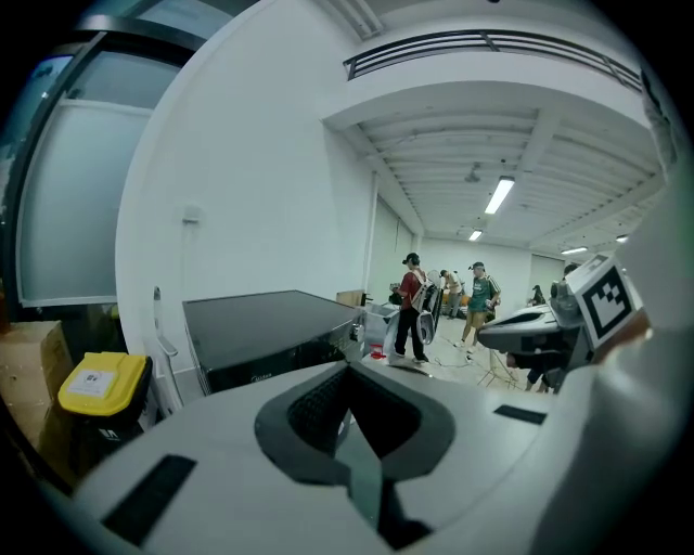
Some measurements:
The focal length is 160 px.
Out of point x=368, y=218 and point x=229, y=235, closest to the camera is point x=229, y=235.
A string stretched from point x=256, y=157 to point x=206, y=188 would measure 38.7 cm.
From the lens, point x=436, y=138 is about 142.0 cm away.
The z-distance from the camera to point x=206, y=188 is 65.7 cm.
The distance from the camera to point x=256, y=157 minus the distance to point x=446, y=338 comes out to -221.3 cm.
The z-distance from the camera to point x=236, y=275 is 89.2 cm.
